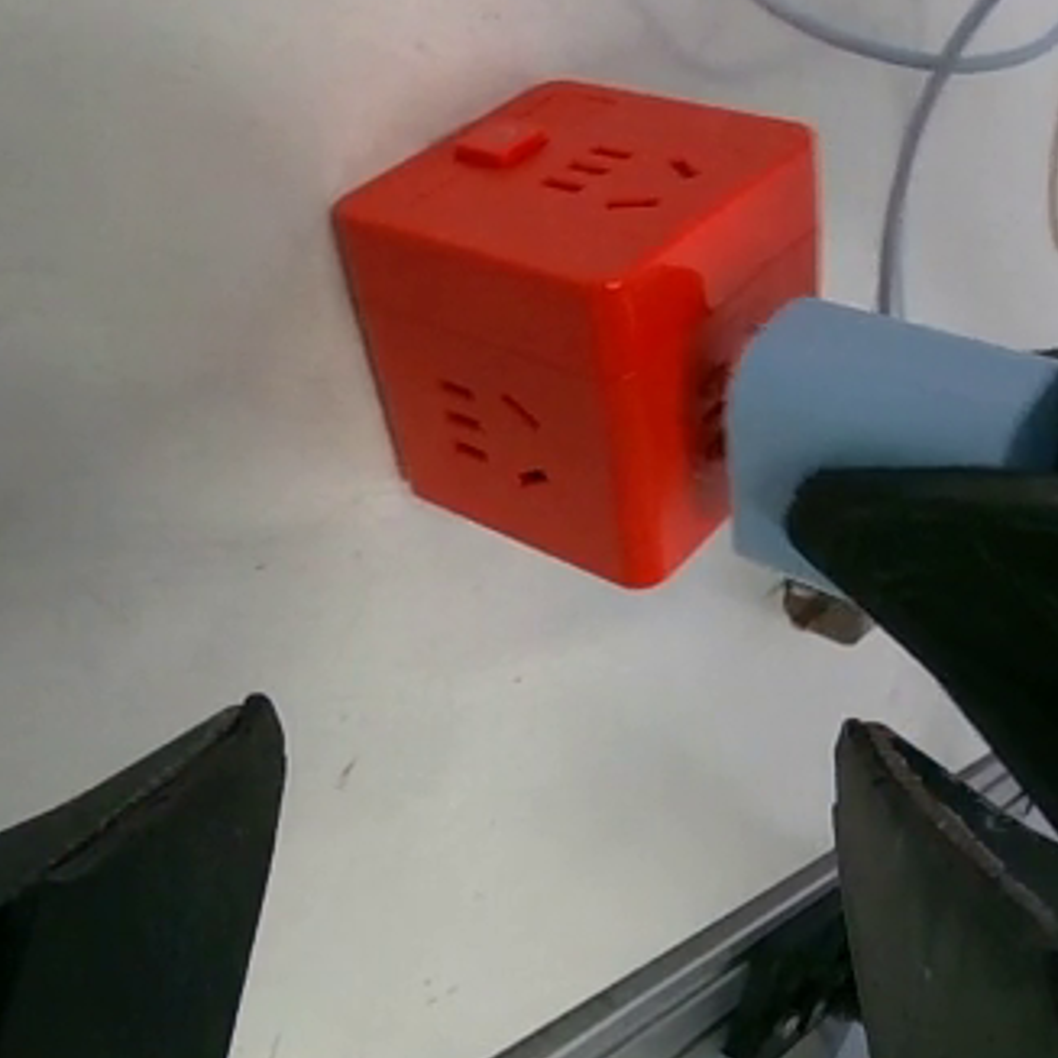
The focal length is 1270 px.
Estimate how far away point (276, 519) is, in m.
0.220
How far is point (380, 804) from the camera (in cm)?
27.1
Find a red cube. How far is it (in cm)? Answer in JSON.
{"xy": [564, 273], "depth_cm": 17.7}
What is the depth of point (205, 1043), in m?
0.123
